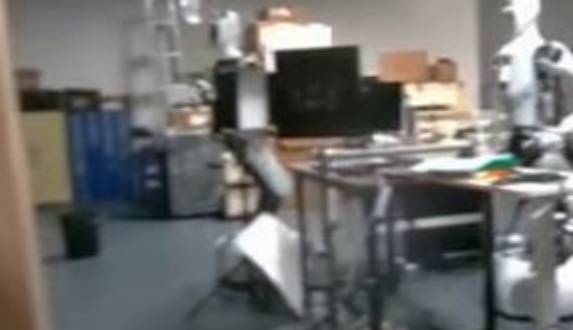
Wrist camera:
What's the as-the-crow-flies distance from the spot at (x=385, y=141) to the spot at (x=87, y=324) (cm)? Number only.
195.8

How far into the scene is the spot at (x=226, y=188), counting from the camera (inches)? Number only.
249.7

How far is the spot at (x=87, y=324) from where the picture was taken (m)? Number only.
3.543

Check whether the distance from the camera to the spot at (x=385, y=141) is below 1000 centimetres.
Yes.

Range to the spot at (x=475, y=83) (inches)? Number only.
304.8

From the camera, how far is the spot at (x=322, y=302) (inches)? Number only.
135.2

